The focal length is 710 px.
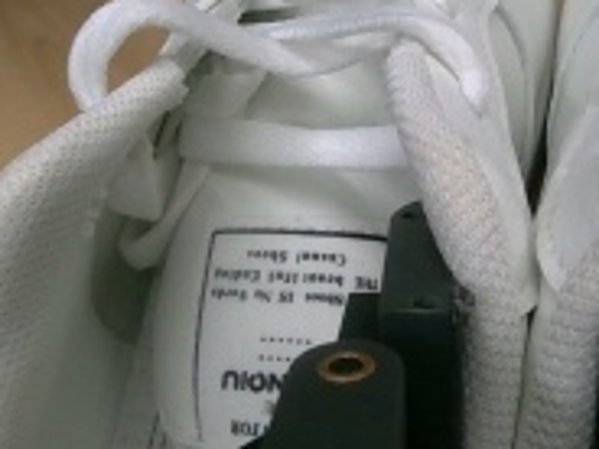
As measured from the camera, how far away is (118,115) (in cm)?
10.3

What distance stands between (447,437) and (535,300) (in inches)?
0.83

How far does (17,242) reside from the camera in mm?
98

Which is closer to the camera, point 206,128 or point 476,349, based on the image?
point 476,349

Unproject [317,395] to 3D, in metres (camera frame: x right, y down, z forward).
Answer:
(0.002, 0.016, 0.068)

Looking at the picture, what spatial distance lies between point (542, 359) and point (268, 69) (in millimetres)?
91

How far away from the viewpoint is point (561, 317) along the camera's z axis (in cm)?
8.0

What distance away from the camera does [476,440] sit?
0.085 metres

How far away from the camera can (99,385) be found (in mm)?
129

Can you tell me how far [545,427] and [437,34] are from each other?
0.238 feet

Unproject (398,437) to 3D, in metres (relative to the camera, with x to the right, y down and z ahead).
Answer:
(0.009, 0.019, 0.061)

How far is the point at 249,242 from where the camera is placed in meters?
0.137

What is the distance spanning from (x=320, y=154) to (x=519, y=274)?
2.37 inches

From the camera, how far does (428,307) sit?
80 millimetres

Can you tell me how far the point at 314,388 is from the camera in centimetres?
6.9

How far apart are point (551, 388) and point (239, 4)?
126 millimetres

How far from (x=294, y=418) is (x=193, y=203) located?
0.288 ft

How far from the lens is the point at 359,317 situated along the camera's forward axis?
0.088 m

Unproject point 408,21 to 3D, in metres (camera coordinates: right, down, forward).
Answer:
(0.021, -0.038, 0.131)
